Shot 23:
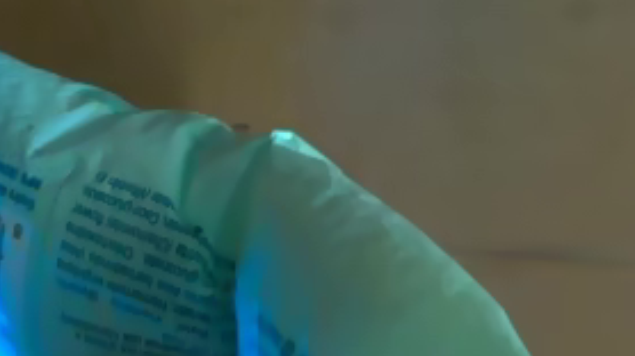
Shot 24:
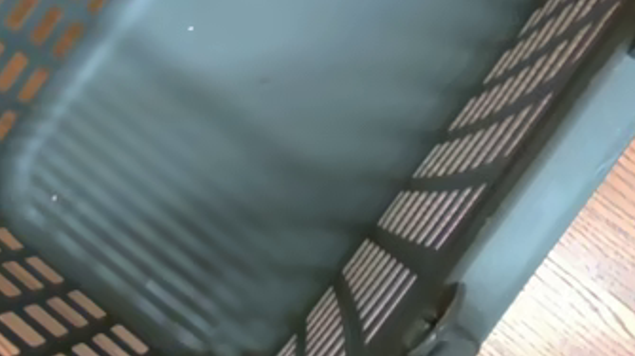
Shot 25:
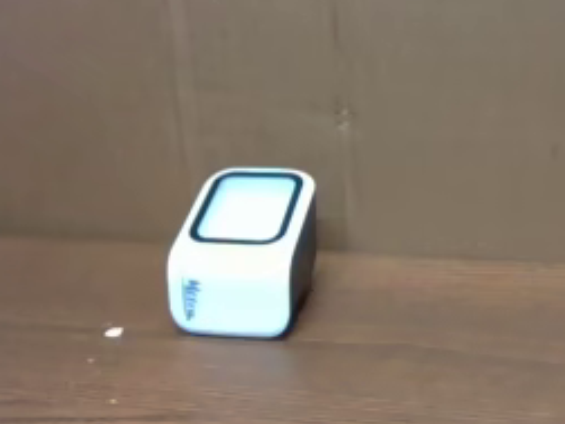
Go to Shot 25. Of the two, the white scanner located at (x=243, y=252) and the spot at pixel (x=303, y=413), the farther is the white scanner located at (x=243, y=252).
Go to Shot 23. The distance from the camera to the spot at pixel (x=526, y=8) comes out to seventeen centimetres.
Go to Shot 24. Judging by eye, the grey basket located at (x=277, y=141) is forty-one centimetres from the camera.
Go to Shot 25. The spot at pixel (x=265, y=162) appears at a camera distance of sixty-seven centimetres.
